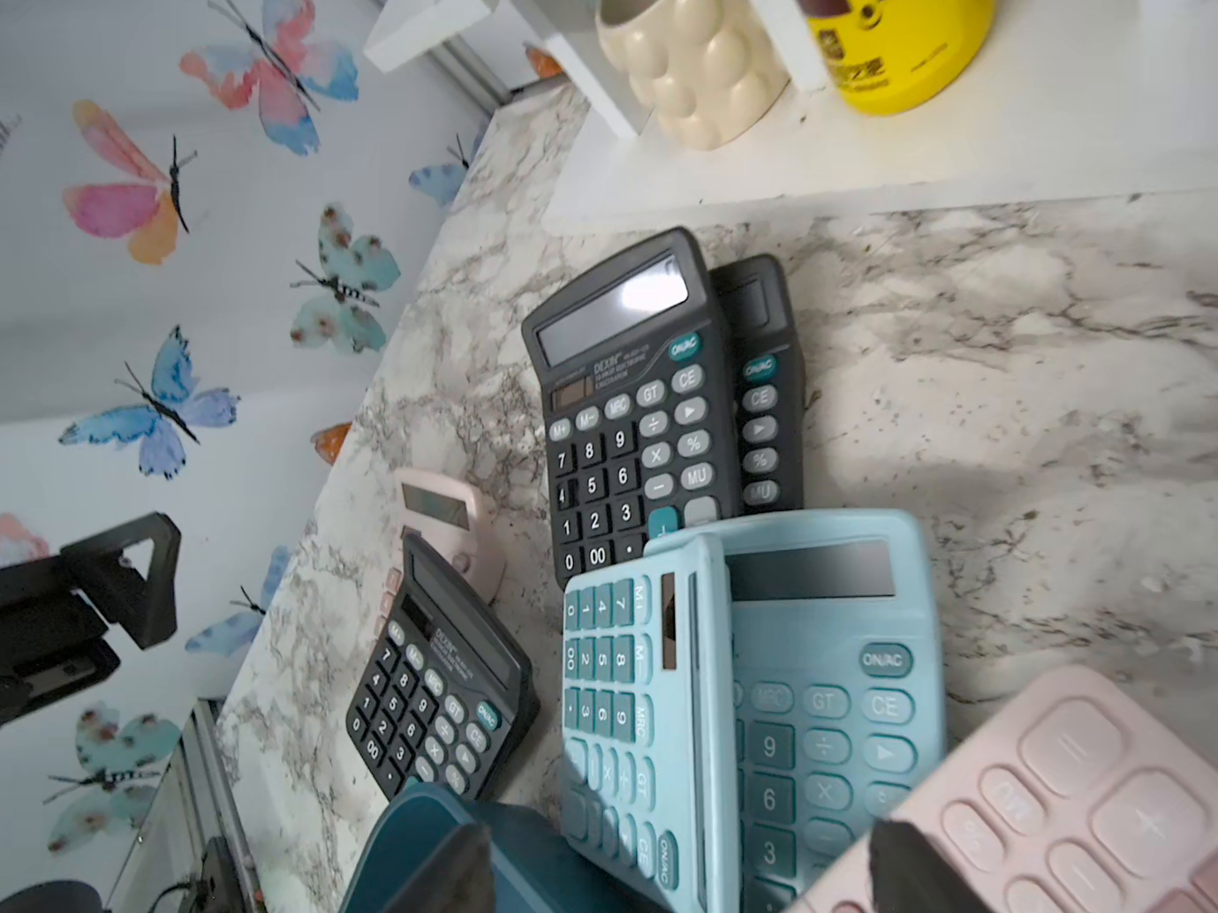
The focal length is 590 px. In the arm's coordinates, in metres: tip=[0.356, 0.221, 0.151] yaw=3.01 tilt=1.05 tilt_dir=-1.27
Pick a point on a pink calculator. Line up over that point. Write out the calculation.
Pink calculator: pixel (1166, 901)
Where the gripper would land: (922, 845)
Error right in the image ≈ 0.063 m
Error up in the image ≈ -0.010 m
Image right, in the arm's axes = (cos(yaw), sin(yaw)) = (cos(3.01), sin(3.01)) = (-0.991, 0.131)
Image up, in the arm's axes = (-sin(yaw), cos(yaw)) = (-0.131, -0.991)
Move = error right × image right + error up × image up = 0.063 × (-0.991, 0.131) + (-0.010) × (-0.131, -0.991) = (-0.061, 0.018) m
New position = tip + move = (0.356, 0.221) + (-0.061, 0.018) = (0.295, 0.239) m
Distance to move = √((-0.061)² + 0.018²) = 0.064 m
Lined up already (within 0.02 m)? 0.064 ≥ 0.02, so no
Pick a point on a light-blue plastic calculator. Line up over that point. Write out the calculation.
Light-blue plastic calculator: pixel (647, 641)
Where the gripper would land: (922, 845)
Error right in the image ≈ -0.076 m
Error up in the image ≈ 0.066 m
Image right, in the arm's axes = (cos(yaw), sin(yaw)) = (cos(3.01), sin(3.01)) = (-0.991, 0.131)
Image up, in the arm's axes = (-sin(yaw), cos(yaw)) = (-0.131, -0.991)
Move = error right × image right + error up × image up = -0.076 × (-0.991, 0.131) + 0.066 × (-0.131, -0.991) = (0.067, -0.075) m
New position = tip + move = (0.356, 0.221) + (0.067, -0.075) = (0.423, 0.146) m
Distance to move = √(0.067² + (-0.075)²) = 0.101 m
Lined up already (within 0.02 m)? 0.101 ≥ 0.02, so no
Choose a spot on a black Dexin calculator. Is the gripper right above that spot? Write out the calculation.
Black Dexin calculator: pixel (665, 343)
Where the gripper would land: (922, 845)
Error right in the image ≈ -0.065 m
Error up in the image ≈ 0.193 m
Image right, in the arm's axes = (cos(yaw), sin(yaw)) = (cos(3.01), sin(3.01)) = (-0.991, 0.131)
Image up, in the arm's axes = (-sin(yaw), cos(yaw)) = (-0.131, -0.991)
Move = error right × image right + error up × image up = -0.065 × (-0.991, 0.131) + 0.193 × (-0.131, -0.991) = (0.039, -0.200) m
New position = tip + move = (0.356, 0.221) + (0.039, -0.200) = (0.395, 0.021) m
Distance to move = √(0.039² + (-0.200)²) = 0.204 m
Lined up (within 0.02 m)? 0.204 ≥ 0.02, so no
